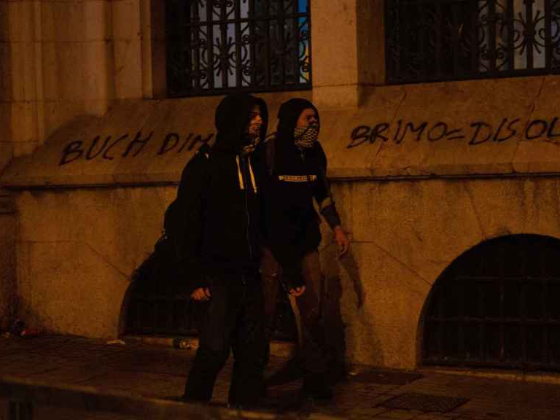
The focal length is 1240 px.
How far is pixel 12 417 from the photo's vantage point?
4.64 m

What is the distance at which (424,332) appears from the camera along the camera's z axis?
880 cm

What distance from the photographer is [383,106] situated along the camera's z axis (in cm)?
937

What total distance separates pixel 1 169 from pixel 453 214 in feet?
14.0

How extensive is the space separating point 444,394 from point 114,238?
11.4 ft

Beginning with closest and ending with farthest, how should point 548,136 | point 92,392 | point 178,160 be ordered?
1. point 92,392
2. point 548,136
3. point 178,160

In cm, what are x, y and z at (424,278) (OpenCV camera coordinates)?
(101, 48, 866)

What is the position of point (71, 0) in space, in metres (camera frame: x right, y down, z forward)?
(-1.84, -1.85, 10.93)

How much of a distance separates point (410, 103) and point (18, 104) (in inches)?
145

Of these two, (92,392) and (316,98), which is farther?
(316,98)

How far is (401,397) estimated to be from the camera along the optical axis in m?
7.88

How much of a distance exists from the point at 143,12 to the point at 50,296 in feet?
8.54

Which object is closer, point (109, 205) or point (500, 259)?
point (500, 259)

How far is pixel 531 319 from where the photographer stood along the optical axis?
8402mm

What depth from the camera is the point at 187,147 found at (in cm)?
999

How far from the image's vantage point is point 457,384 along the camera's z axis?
8263mm

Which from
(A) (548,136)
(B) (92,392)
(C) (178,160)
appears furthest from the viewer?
(C) (178,160)

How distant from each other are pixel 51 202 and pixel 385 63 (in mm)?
3119

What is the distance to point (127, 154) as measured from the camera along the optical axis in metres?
10.3

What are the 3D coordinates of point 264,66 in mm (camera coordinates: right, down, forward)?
(-131, -1202, 10368)

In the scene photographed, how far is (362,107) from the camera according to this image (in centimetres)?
948

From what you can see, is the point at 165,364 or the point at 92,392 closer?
the point at 92,392

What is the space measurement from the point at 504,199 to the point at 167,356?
9.84 feet
